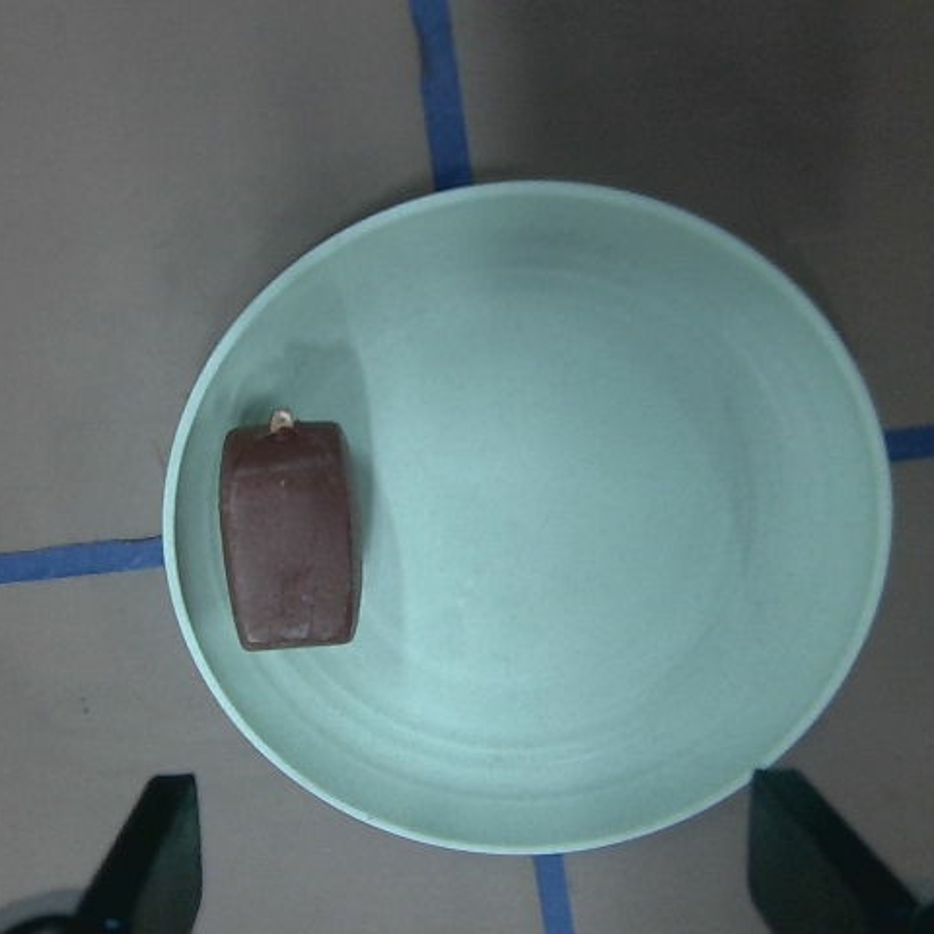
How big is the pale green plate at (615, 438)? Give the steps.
Physical span: about 19.5 cm
Edges: (166, 517), (890, 517)
Span in the image = 890 - 166 = 724 px
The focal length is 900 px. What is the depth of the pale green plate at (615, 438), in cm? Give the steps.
Depth = focal length * physical span / span in the image = 900 * 19.5 / 724 = 24.2 cm
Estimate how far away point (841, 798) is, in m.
0.296
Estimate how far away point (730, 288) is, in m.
0.231
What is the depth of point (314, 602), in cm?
23.4
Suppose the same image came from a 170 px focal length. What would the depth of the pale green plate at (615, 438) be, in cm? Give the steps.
Depth = focal length * physical span / span in the image = 170 * 19.5 / 724 = 4.6 cm
